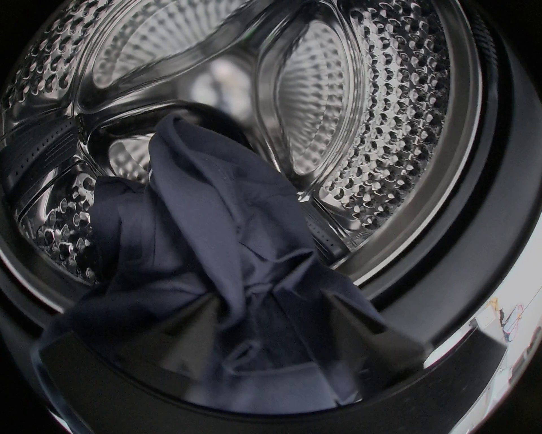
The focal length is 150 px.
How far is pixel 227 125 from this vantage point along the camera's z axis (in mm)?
178

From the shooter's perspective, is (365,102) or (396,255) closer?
(396,255)

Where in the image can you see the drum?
(394, 112)

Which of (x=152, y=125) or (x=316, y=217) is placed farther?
(x=316, y=217)

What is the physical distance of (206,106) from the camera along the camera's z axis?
0.496ft

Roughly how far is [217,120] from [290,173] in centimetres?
16.0

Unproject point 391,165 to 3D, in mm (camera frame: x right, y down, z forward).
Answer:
(192, -81, 185)

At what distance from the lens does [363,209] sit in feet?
0.726

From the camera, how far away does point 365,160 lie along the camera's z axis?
0.227 m

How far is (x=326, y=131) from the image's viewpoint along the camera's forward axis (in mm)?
259

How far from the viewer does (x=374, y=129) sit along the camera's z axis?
0.202 m

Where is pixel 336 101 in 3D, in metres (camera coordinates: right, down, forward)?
(0.128, -0.224, 0.226)

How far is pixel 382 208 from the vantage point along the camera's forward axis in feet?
0.629

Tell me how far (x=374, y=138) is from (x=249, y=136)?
8.49 inches

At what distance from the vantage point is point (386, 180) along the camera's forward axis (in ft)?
0.628

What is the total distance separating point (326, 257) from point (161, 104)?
30.2 centimetres

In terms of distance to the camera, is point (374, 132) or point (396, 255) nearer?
point (396, 255)

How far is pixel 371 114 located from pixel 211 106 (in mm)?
268
